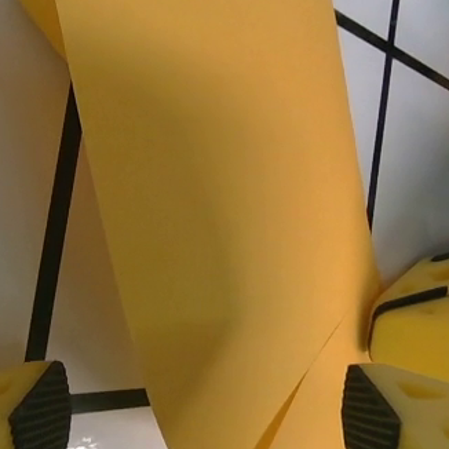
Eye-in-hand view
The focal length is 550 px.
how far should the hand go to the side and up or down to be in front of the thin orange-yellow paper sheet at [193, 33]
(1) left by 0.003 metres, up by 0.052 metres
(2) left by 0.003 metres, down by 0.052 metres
(1)
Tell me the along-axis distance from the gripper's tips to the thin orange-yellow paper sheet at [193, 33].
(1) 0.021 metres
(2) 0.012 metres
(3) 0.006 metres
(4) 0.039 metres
(4)
